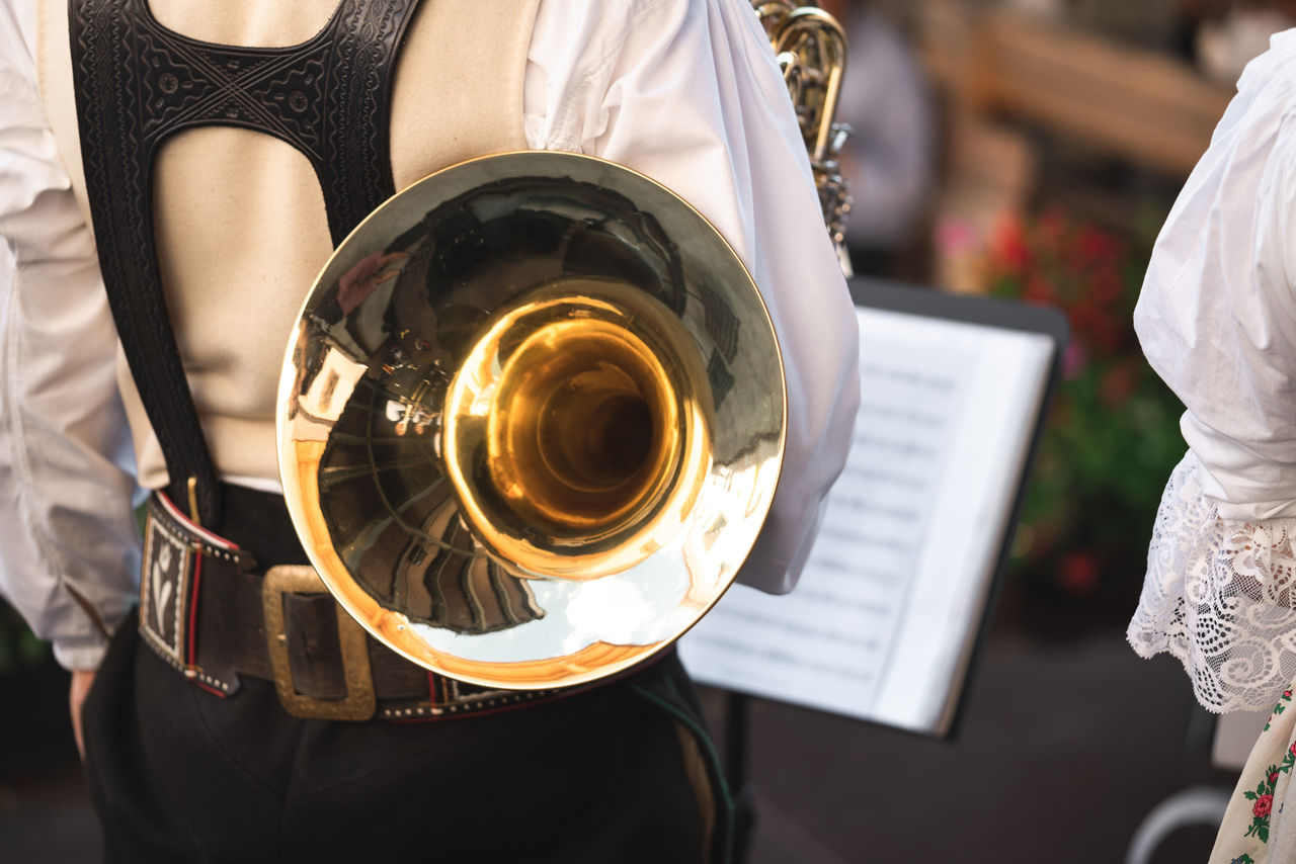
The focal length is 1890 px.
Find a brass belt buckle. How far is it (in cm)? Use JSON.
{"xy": [345, 635], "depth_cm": 111.0}
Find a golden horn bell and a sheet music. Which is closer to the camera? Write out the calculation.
Golden horn bell: at (531, 420), depth ≈ 108.4 cm
Sheet music: at (894, 534), depth ≈ 136.0 cm
Depths: 108.4 < 136.0
Closer: golden horn bell
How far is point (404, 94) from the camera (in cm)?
103.1
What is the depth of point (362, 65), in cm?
102.7
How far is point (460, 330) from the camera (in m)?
1.05
